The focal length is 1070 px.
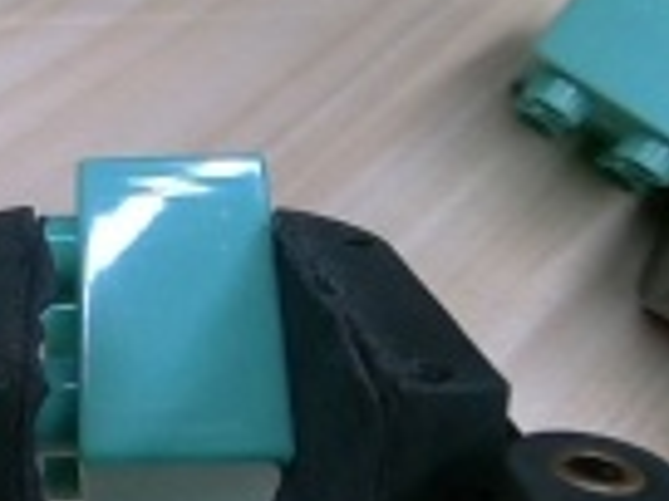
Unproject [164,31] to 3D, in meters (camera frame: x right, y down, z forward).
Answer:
(-0.030, -0.039, 0.188)

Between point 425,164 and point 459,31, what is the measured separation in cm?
3.1

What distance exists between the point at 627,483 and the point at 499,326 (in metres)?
0.102

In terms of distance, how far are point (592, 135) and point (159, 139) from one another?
7.0 centimetres

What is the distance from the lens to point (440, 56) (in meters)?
0.202

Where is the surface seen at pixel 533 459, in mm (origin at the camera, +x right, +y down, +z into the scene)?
(13, 14, 78)

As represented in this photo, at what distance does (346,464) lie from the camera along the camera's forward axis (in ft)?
0.278

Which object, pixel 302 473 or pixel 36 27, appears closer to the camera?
pixel 302 473

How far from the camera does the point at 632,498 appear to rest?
75mm

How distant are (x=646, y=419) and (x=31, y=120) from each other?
10.7cm

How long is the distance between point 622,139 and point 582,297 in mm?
26

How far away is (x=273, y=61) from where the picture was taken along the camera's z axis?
191mm

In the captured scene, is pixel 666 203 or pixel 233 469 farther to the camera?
pixel 666 203

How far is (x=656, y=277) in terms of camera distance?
17.8 cm

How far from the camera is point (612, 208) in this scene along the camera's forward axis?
197 millimetres

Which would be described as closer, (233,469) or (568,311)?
(233,469)

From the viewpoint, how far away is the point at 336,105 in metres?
0.190

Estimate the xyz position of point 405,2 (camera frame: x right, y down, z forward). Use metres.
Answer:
(0.012, -0.046, 0.206)

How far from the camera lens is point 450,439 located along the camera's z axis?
0.261 ft

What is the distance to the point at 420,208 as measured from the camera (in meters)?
0.186

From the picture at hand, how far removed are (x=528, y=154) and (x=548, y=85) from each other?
0.021 metres
